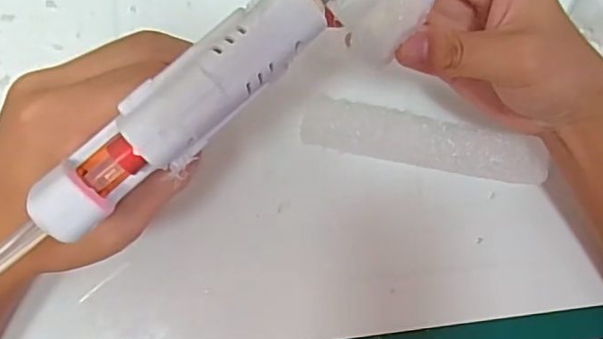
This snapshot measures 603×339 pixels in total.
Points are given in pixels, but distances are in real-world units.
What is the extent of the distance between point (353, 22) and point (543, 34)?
0.092 meters

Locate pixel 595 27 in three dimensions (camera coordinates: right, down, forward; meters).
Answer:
(0.188, -0.091, 0.340)

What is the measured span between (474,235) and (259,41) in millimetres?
204

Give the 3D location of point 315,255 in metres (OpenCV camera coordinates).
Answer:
(0.009, 0.052, 0.329)

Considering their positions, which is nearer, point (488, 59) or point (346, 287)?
point (488, 59)

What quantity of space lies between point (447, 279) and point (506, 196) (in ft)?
0.209

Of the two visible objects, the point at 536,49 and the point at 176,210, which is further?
the point at 176,210

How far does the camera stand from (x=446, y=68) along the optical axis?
9.53 inches

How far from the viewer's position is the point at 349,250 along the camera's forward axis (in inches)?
12.84

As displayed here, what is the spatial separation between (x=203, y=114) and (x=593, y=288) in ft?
0.923

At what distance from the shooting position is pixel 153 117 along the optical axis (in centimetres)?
18.8

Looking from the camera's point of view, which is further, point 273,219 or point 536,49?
point 273,219

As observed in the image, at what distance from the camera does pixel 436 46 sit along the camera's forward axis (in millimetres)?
239

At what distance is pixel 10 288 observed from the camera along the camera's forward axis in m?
0.255

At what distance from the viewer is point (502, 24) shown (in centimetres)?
24.7

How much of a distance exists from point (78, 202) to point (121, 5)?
184 mm

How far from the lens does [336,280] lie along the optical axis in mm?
328

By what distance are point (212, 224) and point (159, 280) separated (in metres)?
0.044

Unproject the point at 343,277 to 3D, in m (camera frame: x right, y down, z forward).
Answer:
(0.026, 0.065, 0.328)

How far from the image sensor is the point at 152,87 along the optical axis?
0.192 metres

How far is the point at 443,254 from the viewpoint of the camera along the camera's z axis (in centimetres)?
33.0
